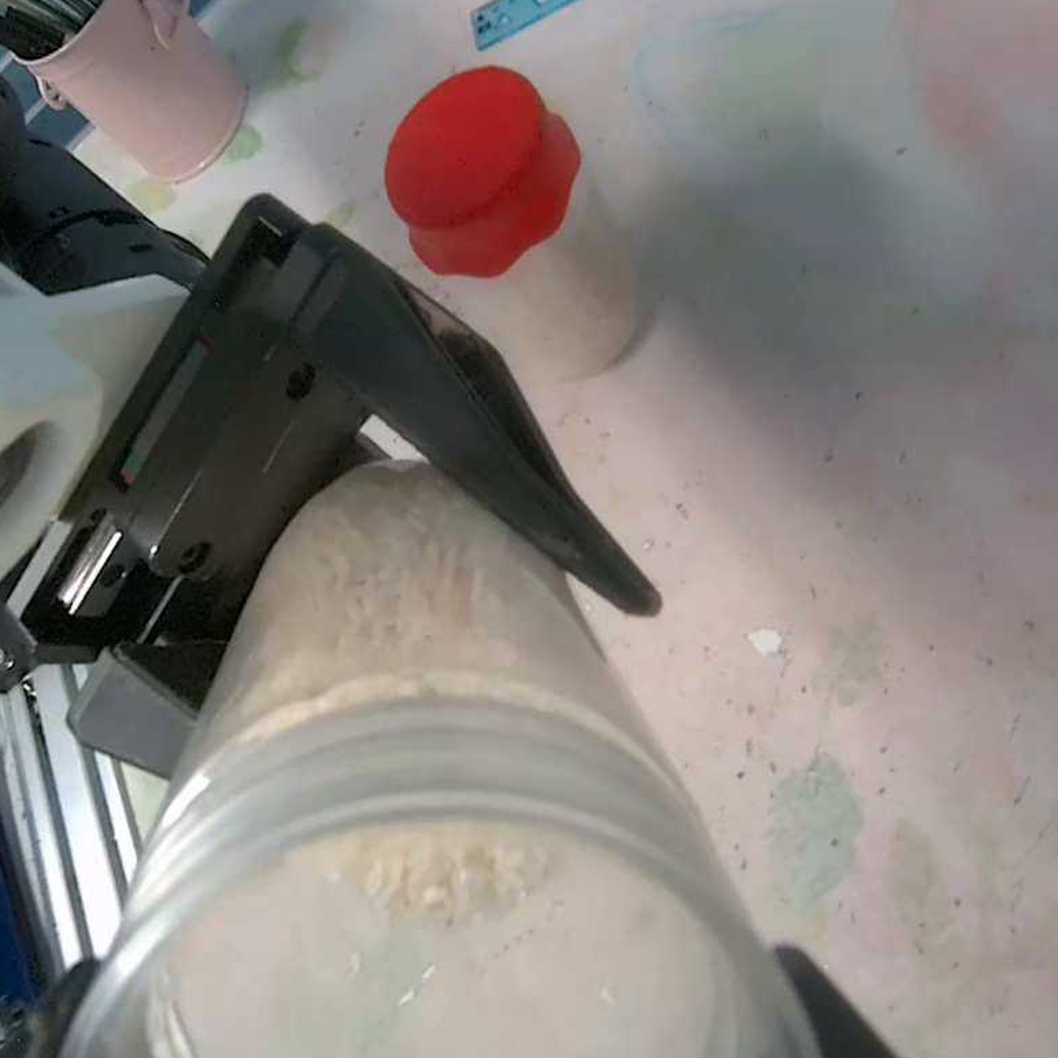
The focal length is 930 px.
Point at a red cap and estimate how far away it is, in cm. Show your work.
Pixel: (487, 158)
Endpoints: (420, 100), (535, 244)
Size in pixels = sqrt((535 - 420)^2 + (244 - 100)^2) = 184 px
Physical size ≈ 6.8 cm
Distance from the camera = focal length * physical size / size in pixels = 930 * 6.8 / 184 = 34.4 cm
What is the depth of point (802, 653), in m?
0.35
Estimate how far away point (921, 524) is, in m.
0.35
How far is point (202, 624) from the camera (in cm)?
18.9
